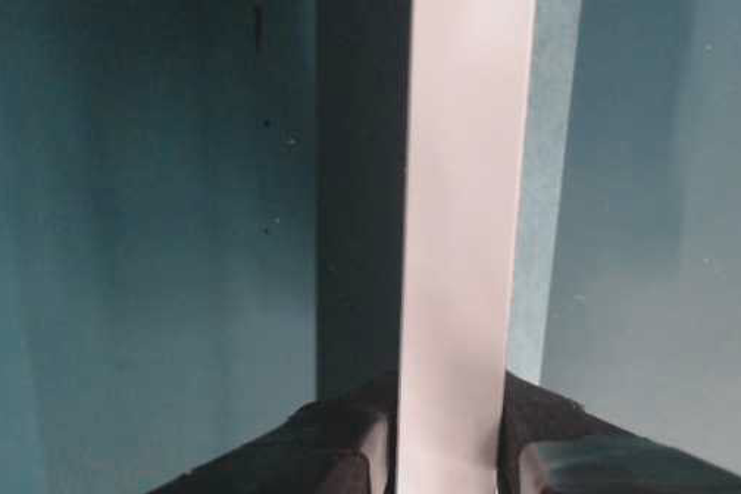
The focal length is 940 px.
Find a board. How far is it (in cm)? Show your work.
Pixel: (465, 221)
Edges: (402, 331), (507, 334)
Apparent size = sqrt((507 - 402)**2 + (334 - 331)**2) = 105 px
Physical size ~ 1.5 cm
Distance = focal length * physical size / apparent size = 940 * 1.5 / 105 = 13.4 cm
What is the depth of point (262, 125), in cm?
16.5
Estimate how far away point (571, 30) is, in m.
0.158
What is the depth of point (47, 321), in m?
0.176
